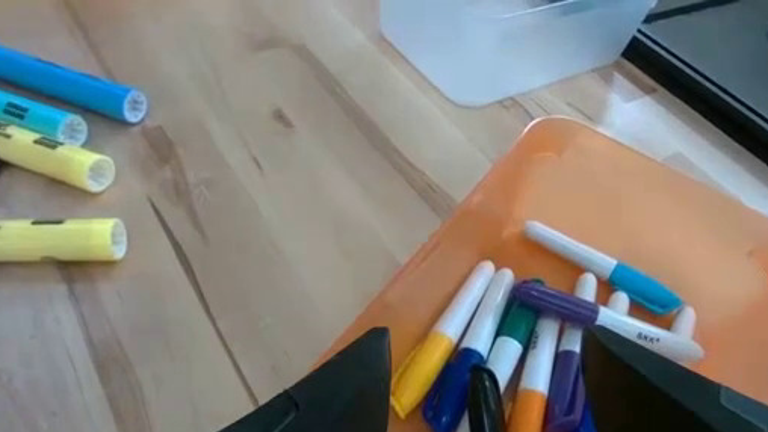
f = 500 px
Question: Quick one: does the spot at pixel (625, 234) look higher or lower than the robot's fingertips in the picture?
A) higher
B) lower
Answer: A

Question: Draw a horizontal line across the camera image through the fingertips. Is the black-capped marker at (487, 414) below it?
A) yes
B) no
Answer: A

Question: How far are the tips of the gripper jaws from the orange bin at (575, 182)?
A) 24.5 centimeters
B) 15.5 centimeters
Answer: B

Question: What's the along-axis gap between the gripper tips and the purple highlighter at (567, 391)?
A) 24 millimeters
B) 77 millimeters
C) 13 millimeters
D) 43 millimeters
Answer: B

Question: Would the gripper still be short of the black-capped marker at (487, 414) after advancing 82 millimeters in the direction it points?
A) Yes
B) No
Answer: B

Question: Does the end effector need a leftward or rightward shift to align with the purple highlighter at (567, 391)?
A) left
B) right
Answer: B

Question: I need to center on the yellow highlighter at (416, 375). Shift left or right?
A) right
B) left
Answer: B

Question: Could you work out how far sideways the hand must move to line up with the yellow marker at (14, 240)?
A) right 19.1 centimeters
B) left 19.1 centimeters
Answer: B

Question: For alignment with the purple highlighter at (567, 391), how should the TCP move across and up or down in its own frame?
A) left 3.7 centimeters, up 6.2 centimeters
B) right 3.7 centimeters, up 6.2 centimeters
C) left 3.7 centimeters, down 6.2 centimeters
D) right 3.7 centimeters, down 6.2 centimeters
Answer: D

